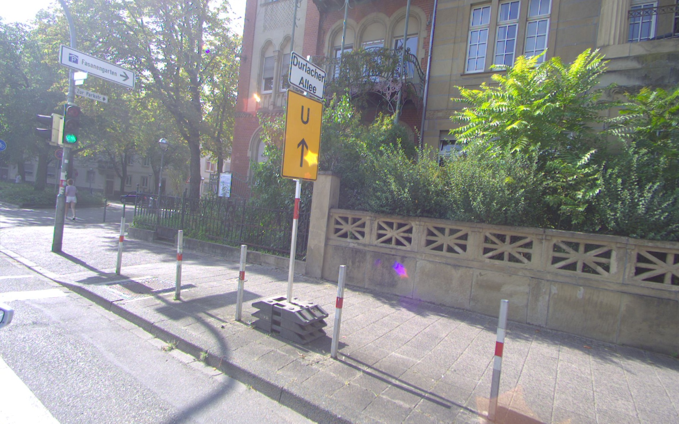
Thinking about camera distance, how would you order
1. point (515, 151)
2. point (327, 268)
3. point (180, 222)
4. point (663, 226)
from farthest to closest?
point (180, 222)
point (327, 268)
point (515, 151)
point (663, 226)

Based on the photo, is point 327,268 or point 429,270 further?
point 327,268

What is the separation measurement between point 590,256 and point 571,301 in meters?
0.66

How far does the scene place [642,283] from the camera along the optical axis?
4.50 m

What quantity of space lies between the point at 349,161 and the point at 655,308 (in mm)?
5470

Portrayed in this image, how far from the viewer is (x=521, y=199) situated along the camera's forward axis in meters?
5.26

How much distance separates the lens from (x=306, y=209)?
24.6 feet

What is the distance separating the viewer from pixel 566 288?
4884 millimetres

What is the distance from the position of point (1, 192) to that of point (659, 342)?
31.4 meters

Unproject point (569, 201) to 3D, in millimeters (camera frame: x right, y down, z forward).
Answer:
(3320, -276, 5082)

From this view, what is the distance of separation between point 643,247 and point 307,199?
5486mm

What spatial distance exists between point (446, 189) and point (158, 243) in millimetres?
7766

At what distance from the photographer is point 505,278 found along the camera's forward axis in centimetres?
526

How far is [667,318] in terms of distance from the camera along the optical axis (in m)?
4.35

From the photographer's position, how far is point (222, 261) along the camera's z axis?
7.84 m

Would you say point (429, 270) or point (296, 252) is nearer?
point (429, 270)

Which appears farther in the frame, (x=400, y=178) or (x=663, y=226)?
(x=400, y=178)

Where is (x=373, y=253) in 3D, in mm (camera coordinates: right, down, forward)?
(595, 571, 6360)

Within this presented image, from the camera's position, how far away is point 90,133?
82.6ft

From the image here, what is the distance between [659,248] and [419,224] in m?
3.13

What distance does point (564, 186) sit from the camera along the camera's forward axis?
5173 mm

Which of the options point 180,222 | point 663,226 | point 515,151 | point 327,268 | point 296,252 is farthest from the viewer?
point 180,222

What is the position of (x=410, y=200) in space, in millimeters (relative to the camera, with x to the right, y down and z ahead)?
(1192, -346, 5985)
